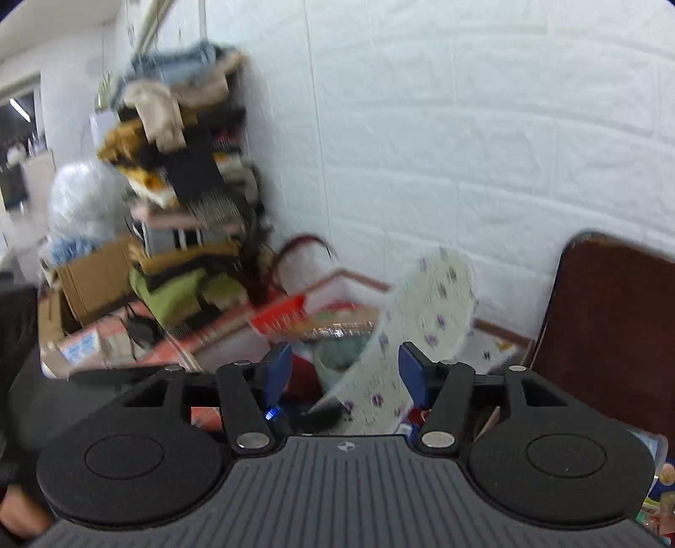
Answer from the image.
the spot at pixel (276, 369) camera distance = 9.8 centimetres.
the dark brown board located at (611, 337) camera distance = 22.0 centimetres.
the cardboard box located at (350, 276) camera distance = 48.2 centimetres.
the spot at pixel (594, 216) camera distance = 21.3 centimetres.
